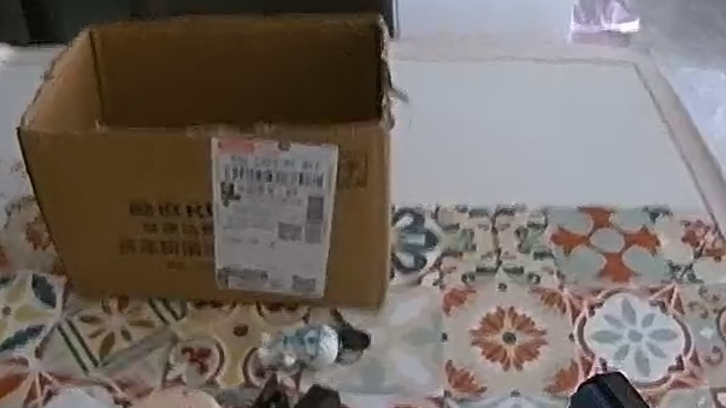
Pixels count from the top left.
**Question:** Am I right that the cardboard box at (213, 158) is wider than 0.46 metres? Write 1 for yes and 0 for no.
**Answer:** 0

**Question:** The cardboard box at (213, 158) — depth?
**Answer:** About 17.1 inches.

